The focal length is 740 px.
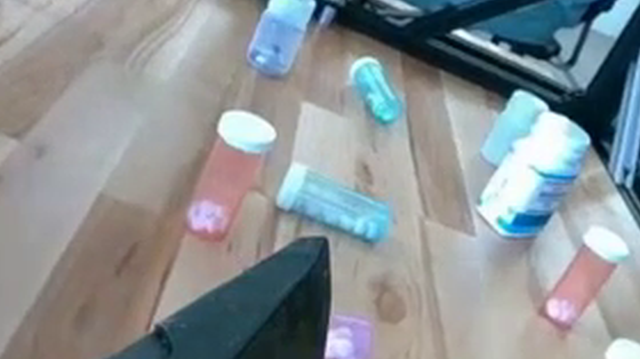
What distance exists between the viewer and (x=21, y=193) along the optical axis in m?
0.36

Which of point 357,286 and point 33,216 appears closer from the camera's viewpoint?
point 33,216

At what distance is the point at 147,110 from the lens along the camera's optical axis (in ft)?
1.51

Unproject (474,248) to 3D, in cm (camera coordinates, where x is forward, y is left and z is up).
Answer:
(47.7, -10.1, -4.5)

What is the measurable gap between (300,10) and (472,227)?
0.20 m

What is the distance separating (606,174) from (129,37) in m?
0.46

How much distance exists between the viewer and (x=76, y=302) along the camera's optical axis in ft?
1.04

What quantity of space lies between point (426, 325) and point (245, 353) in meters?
0.33

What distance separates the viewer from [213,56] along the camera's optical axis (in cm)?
56.2

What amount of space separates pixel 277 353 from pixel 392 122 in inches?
20.18

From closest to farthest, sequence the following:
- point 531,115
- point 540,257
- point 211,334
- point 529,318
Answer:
point 211,334 → point 529,318 → point 540,257 → point 531,115

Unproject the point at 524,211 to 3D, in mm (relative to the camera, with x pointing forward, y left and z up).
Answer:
(498, -141, -22)

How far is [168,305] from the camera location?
1.102ft

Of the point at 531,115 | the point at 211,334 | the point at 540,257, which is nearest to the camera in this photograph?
the point at 211,334

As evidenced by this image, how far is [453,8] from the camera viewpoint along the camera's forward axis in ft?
2.40

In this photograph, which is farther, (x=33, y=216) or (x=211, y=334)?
(x=33, y=216)

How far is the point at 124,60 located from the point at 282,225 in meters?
0.17

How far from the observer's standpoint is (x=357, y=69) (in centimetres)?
61.5

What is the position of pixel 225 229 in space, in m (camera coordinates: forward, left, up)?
(0.387, 0.046, -0.025)

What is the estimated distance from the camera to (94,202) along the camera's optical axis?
1.223 feet

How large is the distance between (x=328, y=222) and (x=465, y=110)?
0.986 ft

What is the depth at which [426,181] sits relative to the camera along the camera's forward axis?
1.734ft
